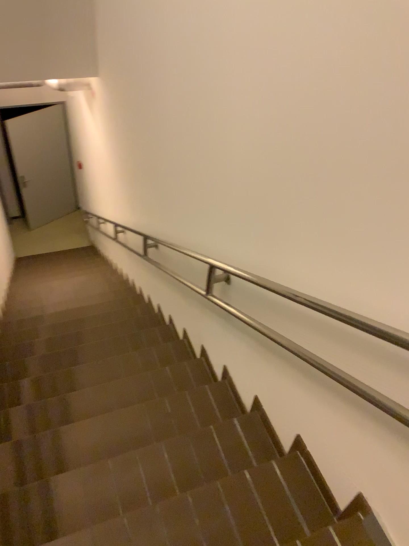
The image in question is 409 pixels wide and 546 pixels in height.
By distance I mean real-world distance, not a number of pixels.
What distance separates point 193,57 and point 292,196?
85cm

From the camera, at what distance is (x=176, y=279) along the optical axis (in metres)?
2.62

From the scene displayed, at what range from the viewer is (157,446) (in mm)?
1812

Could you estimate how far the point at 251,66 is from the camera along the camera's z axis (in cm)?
139

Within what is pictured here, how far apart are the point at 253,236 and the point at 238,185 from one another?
198 millimetres

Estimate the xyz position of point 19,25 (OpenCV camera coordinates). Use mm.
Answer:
(-1410, -1844, 3455)

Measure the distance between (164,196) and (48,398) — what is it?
126 cm

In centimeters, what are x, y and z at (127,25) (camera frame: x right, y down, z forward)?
(-44, -139, 261)

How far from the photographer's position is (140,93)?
8.68 feet

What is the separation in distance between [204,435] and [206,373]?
1.68ft

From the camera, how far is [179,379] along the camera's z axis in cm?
239

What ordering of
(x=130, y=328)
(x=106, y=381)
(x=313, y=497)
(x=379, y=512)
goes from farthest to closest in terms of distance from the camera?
1. (x=130, y=328)
2. (x=106, y=381)
3. (x=313, y=497)
4. (x=379, y=512)

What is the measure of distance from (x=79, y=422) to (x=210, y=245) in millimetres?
1009

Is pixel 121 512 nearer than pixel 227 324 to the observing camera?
Yes

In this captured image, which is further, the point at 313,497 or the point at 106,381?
the point at 106,381

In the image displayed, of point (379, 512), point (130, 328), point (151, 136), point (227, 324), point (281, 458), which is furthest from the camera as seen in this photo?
point (130, 328)

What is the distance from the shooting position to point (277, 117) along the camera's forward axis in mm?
1317

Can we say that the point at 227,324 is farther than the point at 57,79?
No

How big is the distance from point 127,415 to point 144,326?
1188mm

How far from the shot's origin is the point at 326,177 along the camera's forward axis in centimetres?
116

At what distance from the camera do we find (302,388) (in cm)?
150

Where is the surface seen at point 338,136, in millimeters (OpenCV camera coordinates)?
(323, -312, 1082)

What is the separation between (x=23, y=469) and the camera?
71.7 inches
